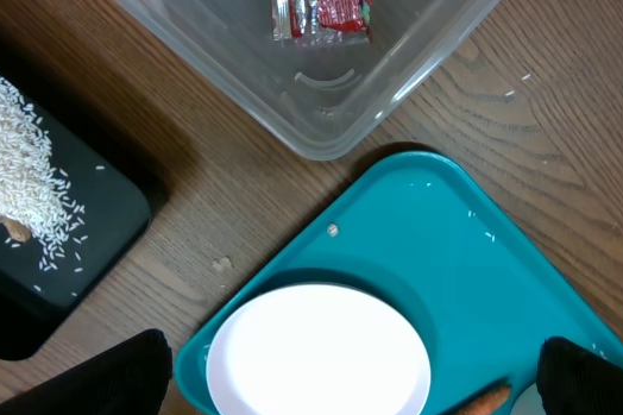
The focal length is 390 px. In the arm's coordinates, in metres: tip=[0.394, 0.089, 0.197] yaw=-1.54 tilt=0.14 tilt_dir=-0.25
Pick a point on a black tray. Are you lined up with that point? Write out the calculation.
Black tray: pixel (19, 310)
Going straight down, the gripper lands at: (343, 175)
Error right in the picture ≈ -0.268 m
Error up in the picture ≈ -0.115 m
Picture right, in the arm's axes = (cos(yaw), sin(yaw)) = (cos(-1.54), sin(-1.54)) = (0.031, -1.000)
Picture up, in the arm's axes = (-sin(yaw), cos(yaw)) = (1.000, 0.031)
Move = error right × picture right + error up × picture up = -0.268 × (0.031, -1.000) + (-0.115) × (1.000, 0.031) = (-0.123, 0.264) m
Target = tip + move = (0.394, 0.089) + (-0.123, 0.264) = (0.271, 0.353) m
Distance to move = √((-0.123)² + 0.264²) = 0.291 m
Lined up (within 0.02 m)? 0.291 ≥ 0.02, so no
